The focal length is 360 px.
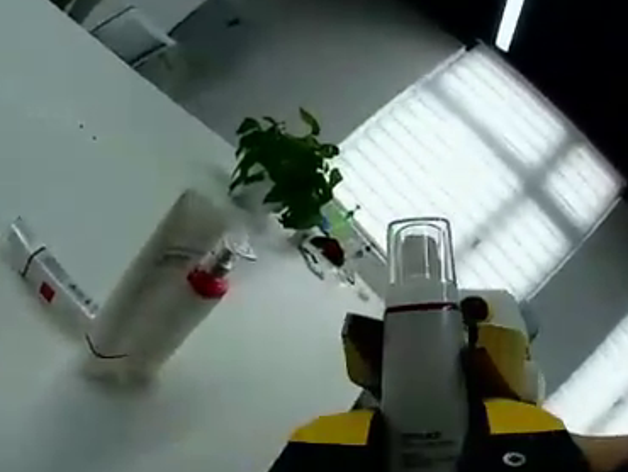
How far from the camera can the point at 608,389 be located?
1856 mm

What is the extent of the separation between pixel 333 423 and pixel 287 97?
9.760 feet

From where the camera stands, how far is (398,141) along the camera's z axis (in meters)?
2.604

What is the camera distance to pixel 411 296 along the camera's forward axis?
0.109 metres

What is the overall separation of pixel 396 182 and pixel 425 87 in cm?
84.5

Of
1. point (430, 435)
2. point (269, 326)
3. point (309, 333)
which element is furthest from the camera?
point (309, 333)

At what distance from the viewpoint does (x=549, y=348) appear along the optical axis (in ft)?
6.767

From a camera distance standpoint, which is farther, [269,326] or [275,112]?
[275,112]

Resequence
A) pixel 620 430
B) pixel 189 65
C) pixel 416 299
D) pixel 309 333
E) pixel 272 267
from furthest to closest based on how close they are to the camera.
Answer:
pixel 189 65, pixel 620 430, pixel 272 267, pixel 309 333, pixel 416 299

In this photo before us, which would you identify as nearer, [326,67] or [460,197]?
[460,197]

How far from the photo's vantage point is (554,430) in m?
0.067

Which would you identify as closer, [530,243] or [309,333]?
[309,333]

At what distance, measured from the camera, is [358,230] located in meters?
2.604

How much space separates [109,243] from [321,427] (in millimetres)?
412

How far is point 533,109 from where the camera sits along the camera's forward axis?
2342 millimetres

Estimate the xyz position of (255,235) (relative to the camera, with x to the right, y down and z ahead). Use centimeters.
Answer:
(-16.6, -0.3, 100.1)

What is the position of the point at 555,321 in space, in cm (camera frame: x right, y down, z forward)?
(168.7, 63.0, 207.7)

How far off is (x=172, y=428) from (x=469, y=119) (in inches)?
109.57

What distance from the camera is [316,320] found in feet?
2.827

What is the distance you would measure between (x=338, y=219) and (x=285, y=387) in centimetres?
143.9

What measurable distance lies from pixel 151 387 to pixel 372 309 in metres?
1.354

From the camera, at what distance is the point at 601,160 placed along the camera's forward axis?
212.9cm

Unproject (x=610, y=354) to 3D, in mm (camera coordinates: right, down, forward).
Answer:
(2155, 923, 1900)
